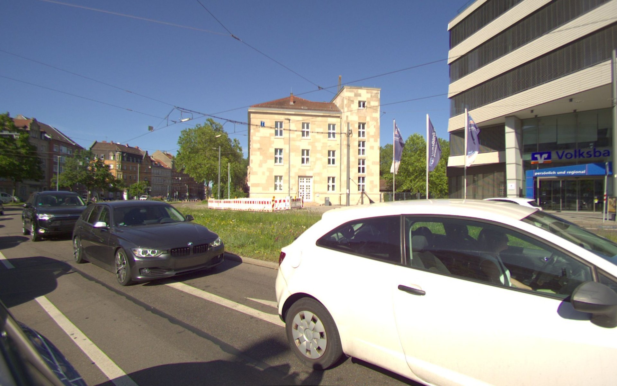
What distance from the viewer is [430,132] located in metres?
23.0

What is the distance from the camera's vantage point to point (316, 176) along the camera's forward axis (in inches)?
1691

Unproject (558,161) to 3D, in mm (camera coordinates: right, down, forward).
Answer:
(24284, -2802, 30622)

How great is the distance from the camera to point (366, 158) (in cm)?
4256

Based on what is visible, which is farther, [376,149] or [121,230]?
[376,149]

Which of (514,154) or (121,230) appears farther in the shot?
(514,154)

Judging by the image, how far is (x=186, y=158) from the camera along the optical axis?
2414 inches

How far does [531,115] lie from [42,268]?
112 ft

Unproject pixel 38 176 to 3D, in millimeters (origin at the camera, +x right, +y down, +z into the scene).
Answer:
(-39305, -2252, 47475)

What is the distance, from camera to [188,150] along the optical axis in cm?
6421

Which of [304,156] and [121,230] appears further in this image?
[304,156]

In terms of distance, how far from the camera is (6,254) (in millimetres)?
8450

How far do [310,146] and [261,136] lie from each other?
6665 mm

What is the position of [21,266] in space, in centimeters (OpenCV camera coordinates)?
(-625, 160, 711)

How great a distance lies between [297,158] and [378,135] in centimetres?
1134

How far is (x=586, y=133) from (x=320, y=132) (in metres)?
27.2

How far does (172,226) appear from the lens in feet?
19.8

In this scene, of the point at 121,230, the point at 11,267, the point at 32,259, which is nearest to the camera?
the point at 121,230

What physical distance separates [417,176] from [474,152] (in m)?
48.0

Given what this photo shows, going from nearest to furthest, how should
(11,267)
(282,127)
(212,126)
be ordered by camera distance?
(11,267), (282,127), (212,126)

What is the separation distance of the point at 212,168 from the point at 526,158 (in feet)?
169

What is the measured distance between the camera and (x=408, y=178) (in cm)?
6849

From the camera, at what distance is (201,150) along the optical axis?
70933 mm
